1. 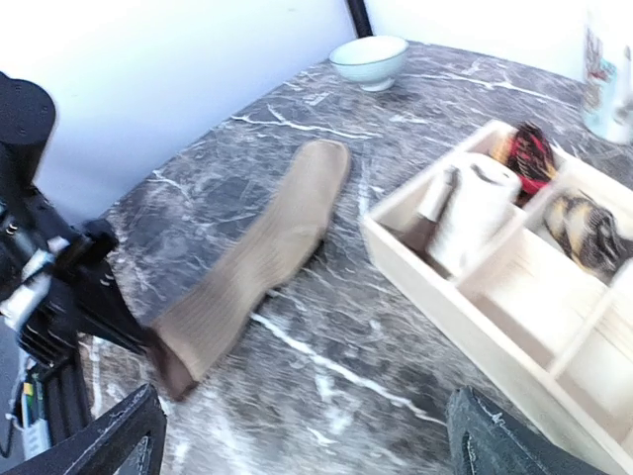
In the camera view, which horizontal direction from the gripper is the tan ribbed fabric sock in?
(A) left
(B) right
A
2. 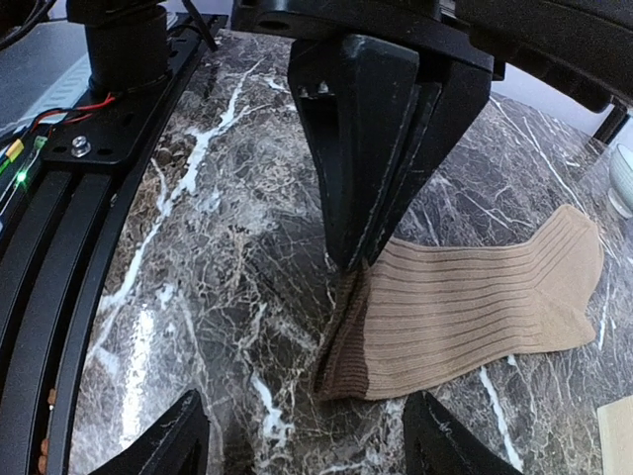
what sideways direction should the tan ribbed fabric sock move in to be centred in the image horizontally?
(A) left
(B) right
A
